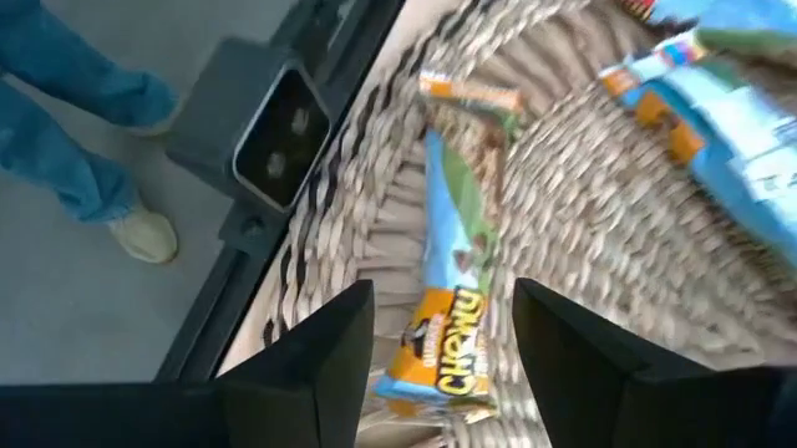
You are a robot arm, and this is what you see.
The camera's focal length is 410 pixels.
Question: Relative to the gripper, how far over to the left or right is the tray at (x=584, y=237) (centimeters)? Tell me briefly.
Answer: About 5.9 cm to the right, I think.

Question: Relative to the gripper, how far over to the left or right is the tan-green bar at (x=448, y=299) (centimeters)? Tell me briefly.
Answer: About 0.4 cm to the right, I think.

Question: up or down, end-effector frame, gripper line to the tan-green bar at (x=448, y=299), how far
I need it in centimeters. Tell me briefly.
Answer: I'd say 1.4 cm down.

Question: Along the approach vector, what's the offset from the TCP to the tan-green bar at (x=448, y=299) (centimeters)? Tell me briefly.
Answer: Approximately 2.1 cm.

